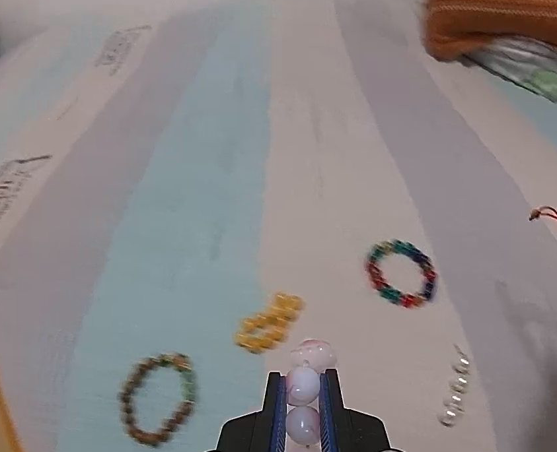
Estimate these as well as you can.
camera to pixel (230, 57) distance pls
No need to be exact.
About 774 mm.
As seen in the photo, which lies farther from the camera: pixel (48, 105) or pixel (31, 180)?
It would be pixel (48, 105).
depth check: pixel (228, 29) beyond pixel (296, 231)? (yes/no)
yes
Estimate the distance between the camera and pixel (91, 181). No need to be exact.
469 mm.
Let me know the depth of pixel (554, 364). No need to be exact.
It's roughly 248 mm from the lens.
